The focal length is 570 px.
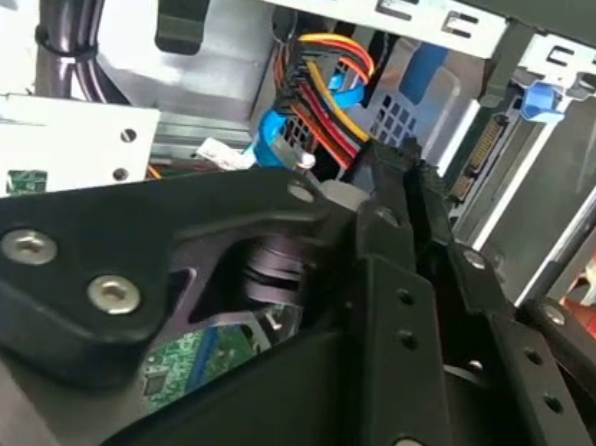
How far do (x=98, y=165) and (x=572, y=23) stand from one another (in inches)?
5.24

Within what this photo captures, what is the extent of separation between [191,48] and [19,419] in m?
0.074

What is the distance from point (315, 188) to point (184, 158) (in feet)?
0.739

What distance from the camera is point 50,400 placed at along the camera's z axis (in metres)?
0.067

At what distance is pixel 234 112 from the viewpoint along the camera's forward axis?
337mm

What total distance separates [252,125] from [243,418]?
287mm

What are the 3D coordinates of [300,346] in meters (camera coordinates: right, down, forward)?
(0.001, 0.018, 0.082)

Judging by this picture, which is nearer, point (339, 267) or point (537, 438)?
point (537, 438)

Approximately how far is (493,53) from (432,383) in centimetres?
11.5

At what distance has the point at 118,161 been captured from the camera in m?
0.132

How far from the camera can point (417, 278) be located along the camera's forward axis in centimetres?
9.7

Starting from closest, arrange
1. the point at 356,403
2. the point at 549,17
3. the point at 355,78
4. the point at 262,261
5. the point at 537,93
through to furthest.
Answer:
the point at 356,403, the point at 262,261, the point at 549,17, the point at 537,93, the point at 355,78

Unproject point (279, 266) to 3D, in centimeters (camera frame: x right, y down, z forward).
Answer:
(-0.3, 0.8, 11.2)

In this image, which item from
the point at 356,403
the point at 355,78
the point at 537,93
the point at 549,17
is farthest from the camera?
the point at 355,78

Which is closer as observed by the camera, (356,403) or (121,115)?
(356,403)

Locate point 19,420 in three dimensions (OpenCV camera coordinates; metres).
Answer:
(-0.031, 0.023, 0.068)

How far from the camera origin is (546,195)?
0.266 meters

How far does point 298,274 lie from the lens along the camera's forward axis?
0.375ft

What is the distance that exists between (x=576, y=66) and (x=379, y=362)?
0.479ft

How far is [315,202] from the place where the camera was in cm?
11.7

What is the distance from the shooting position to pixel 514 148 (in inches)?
8.39

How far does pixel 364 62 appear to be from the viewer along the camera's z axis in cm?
22.8

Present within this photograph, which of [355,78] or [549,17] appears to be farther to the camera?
[355,78]
